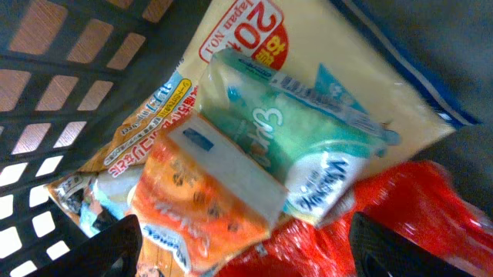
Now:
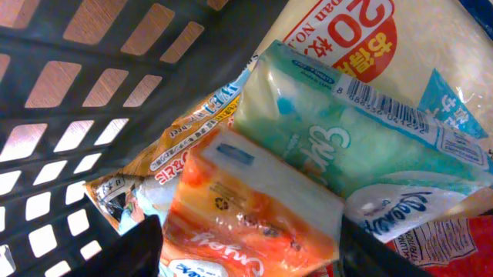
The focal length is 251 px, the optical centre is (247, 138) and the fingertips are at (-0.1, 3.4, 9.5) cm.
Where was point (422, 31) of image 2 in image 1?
[306, 33]
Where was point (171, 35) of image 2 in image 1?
[113, 46]
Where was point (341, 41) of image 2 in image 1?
[246, 44]
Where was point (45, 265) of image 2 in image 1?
[9, 265]
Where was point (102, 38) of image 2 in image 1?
[48, 48]
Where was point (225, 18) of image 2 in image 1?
[162, 29]
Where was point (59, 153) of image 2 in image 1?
[18, 155]
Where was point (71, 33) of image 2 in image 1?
[16, 45]
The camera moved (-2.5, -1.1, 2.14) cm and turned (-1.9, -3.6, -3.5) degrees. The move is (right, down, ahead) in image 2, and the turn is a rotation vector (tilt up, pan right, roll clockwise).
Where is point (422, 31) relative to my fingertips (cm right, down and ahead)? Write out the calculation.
In image 1: (306, 33)
Lens distortion: small
Corrected for the turn = (306, 33) rotated by (1.9, 3.6, 3.5) degrees = (331, 26)
Shift in x = 331 - 422 = -91 px
Pixels from centre = 331 - 247 = 84 px
Depth = (focal length × move right - pixels from centre × move ahead) / shift = (251 × (-2.5) - 84 × 2.14) / (-91) = (-627.5 - 179.76) / (-91) = -807.26 / (-91) = 8.9 cm
Right of the camera ≈ 6.3 cm
Down from the camera ≈ -3.9 cm
From the fingertips = (right, down, depth) - fingertips = (6.3, -3.9, 8.9) - (-0.1, 3.4, 9.5) = (6.4, -7.3, -0.6) cm
Between the fingers? no
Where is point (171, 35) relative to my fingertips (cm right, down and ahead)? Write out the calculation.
In image 1: (113, 46)
Lens distortion: small
Corrected for the turn = (113, 46) rotated by (1.9, 3.6, 3.5) degrees = (137, 32)
Shift in x = 137 - 171 = -34 px
Pixels from centre = 137 - 247 = -110 px
Depth = (focal length × move right - pixels from centre × move ahead) / shift = (251 × (-2.5) - (-110) × 2.14) / (-34) = (-627.5 - (-235.4)) / (-34) = -392.1 / (-34) = 11.5 cm
Right of the camera = (x - centre x) × depth / focal length = (171 - 247) × 11.5 / 251 = -3.5 cm
Down from the camera = (y - centre y) × depth / focal length = (35 - 138) × 11.5 / 251 = -4.7 cm
From the fingertips = (right, down, depth) - fingertips = (-3.5, -4.7, 11.5) - (-0.1, 3.4, 9.5) = (-3.4, -8.1, 2.0) cm
Between the fingers? no
